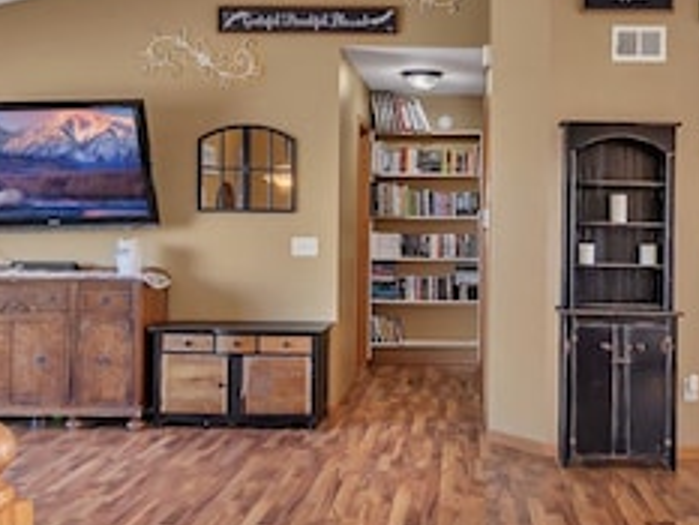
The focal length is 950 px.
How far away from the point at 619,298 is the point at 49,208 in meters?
3.56

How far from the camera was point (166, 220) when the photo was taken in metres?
6.30

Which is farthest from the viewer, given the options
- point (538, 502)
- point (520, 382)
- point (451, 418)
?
point (451, 418)

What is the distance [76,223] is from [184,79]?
1.13 m

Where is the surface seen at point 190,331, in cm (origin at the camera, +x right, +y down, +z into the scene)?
(-93, 41, 588)

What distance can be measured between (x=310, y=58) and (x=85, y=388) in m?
2.44

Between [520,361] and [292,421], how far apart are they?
4.92 ft

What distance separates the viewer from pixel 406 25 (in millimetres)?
5992

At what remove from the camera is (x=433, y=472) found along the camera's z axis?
4738 millimetres

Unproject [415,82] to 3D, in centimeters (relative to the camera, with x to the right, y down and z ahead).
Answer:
(53, -141, 734)

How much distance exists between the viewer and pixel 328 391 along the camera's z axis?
6037mm

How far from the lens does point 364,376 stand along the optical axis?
7.66 metres

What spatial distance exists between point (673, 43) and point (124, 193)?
3.44 metres

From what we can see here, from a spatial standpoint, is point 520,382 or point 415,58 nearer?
point 520,382

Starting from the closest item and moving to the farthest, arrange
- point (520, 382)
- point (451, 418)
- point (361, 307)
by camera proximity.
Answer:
point (520, 382) → point (451, 418) → point (361, 307)

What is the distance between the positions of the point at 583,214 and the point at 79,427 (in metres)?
3.22

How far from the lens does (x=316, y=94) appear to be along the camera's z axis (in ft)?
20.1

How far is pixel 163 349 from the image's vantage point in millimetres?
5889

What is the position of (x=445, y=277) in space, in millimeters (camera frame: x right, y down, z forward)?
(841, 122, 8070)

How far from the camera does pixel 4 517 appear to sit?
3.05 feet

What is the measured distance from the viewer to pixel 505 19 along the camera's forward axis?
510cm

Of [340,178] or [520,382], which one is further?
[340,178]

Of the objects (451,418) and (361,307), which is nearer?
(451,418)
